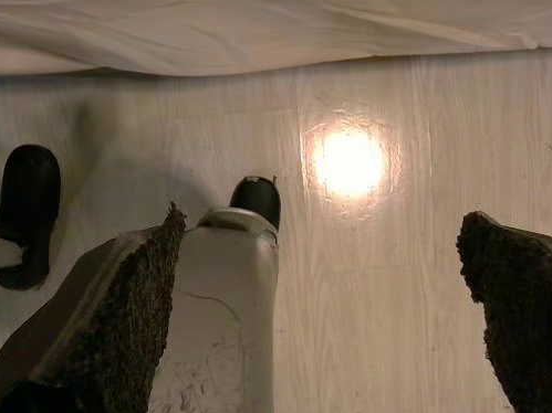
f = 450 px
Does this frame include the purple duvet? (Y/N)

N

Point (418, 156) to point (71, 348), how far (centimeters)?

roughly 63.4 centimeters

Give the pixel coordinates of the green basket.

The camera can't see the green basket from here.

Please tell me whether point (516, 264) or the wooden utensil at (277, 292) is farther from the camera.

There isn't a wooden utensil in this view.

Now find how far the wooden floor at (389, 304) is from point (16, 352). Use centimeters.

roughly 66.0 centimeters

